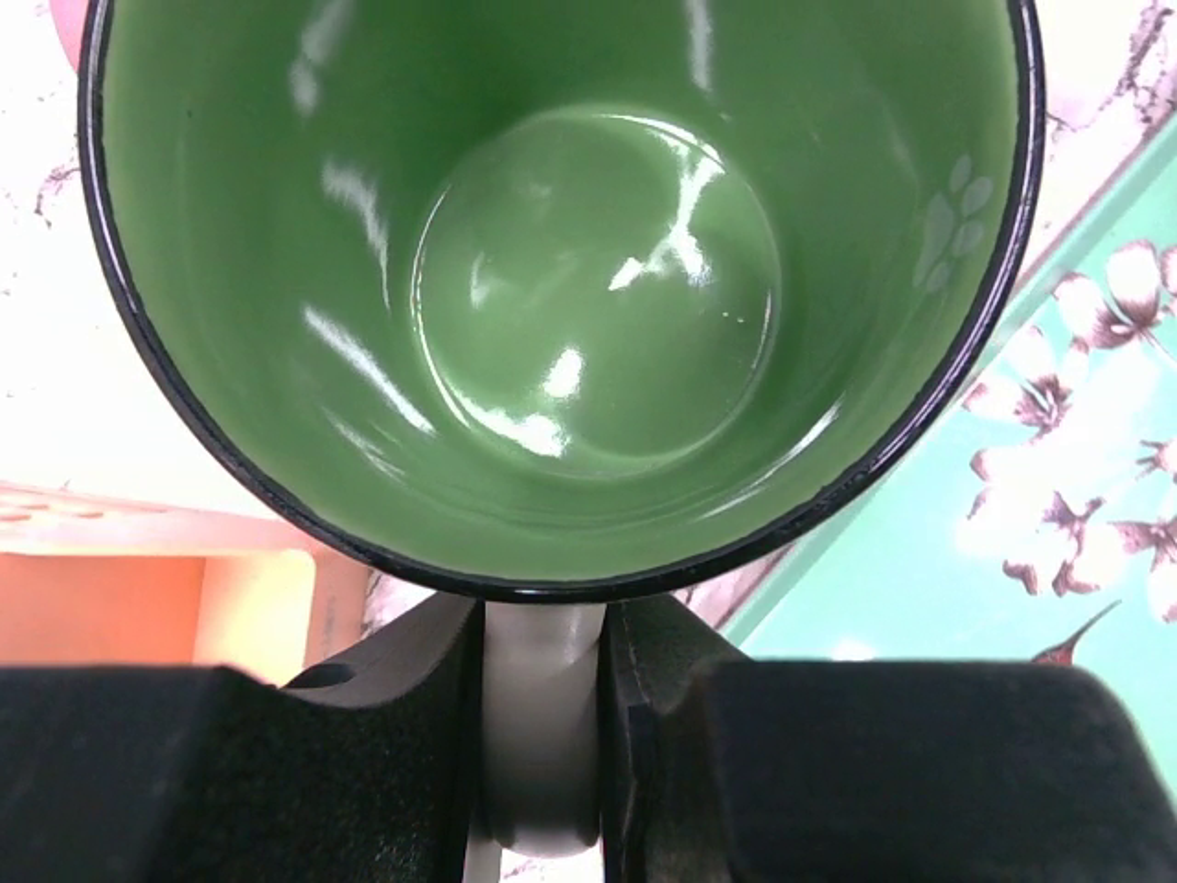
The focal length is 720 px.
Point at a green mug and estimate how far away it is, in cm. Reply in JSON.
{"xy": [558, 302], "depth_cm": 14.7}
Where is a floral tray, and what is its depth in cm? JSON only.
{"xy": [1019, 541], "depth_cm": 23.0}
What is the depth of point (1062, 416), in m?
0.229
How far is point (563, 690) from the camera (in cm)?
9.8
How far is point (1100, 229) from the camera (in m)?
0.227
